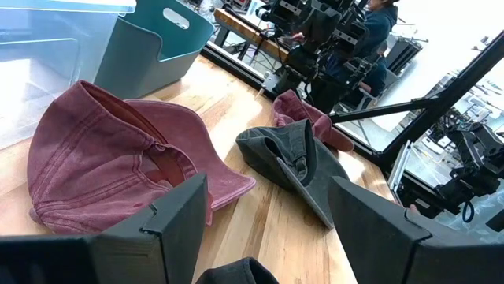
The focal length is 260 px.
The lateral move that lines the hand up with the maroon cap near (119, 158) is 15.3 cm left.
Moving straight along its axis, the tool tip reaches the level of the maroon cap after 15.0 cm.
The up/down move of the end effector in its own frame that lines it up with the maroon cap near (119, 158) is 5.0 cm down.
